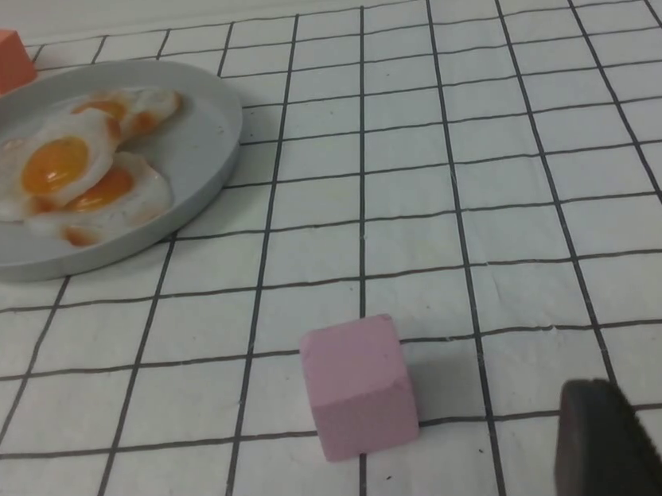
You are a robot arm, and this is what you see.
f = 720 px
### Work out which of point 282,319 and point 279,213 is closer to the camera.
point 282,319

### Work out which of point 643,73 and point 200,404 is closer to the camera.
point 200,404

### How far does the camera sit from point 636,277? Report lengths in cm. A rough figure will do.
30

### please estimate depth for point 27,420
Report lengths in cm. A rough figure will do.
30

